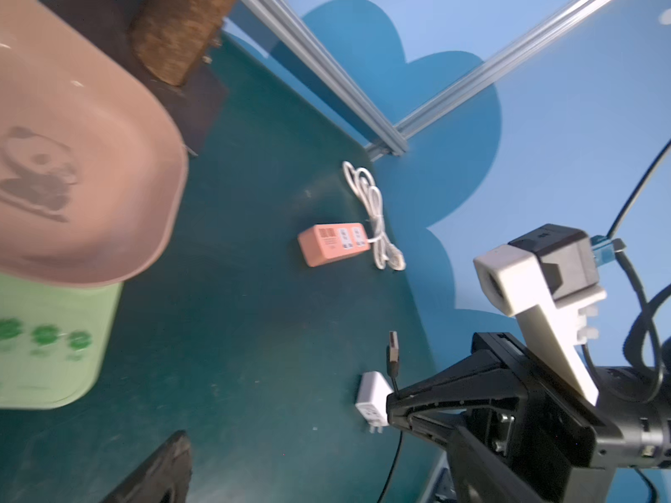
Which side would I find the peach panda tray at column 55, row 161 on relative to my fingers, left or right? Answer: Left.
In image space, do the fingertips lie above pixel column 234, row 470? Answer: Yes.
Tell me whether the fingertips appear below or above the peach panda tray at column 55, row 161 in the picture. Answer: Below.
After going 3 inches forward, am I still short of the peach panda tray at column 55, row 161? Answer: Yes.
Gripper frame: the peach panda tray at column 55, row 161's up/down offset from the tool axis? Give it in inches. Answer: Up by 2.7 inches.
